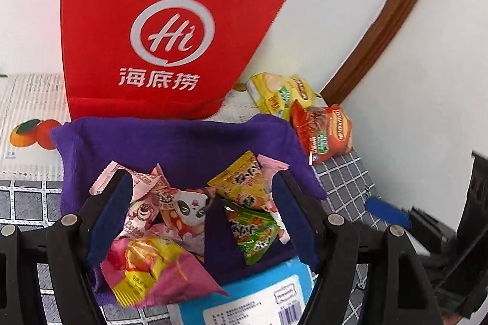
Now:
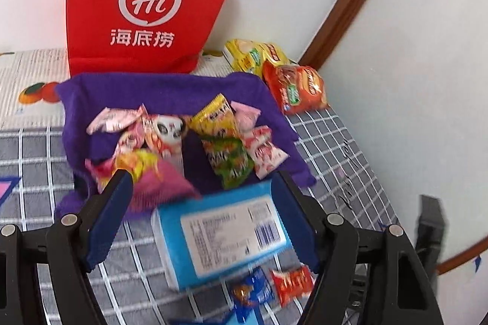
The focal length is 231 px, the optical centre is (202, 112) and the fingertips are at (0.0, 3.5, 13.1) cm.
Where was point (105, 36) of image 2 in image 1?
[113, 76]
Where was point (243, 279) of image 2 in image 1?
out of view
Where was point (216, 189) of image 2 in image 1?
[239, 267]
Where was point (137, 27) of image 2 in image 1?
[154, 66]
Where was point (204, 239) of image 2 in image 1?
out of view
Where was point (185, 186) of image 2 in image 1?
[210, 284]
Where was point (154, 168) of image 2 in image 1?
[176, 264]
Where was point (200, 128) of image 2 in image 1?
[223, 190]
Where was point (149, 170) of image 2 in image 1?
[170, 267]
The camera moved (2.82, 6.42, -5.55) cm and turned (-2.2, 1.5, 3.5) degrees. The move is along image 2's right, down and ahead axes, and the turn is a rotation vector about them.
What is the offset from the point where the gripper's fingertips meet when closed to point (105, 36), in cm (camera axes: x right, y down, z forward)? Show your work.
Match in image 1: (113, 76)
Lens distortion: too large to triangulate
Estimated depth ≈ 29.6 cm
Right of the camera ≈ -13.8 cm
Down from the camera ≈ -10.8 cm
Offset = (right, down, depth) - fingertips = (-13.8, -10.8, 29.6) - (0.0, 3.5, 13.1) = (-13.8, -14.3, 16.5) cm
Would the fingertips close on that exact spot? no
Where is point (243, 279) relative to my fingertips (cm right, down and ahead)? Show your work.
Match in image 1: out of view, so can't triangulate
Estimated depth ≈ 22.4 cm
Right of the camera ≈ 5.0 cm
Down from the camera ≈ 20.4 cm
Offset = (right, down, depth) - fingertips = (5.0, 20.4, 22.4) - (0.0, 3.5, 13.1) = (5.0, 16.9, 9.3) cm
Would the fingertips close on that exact spot? no
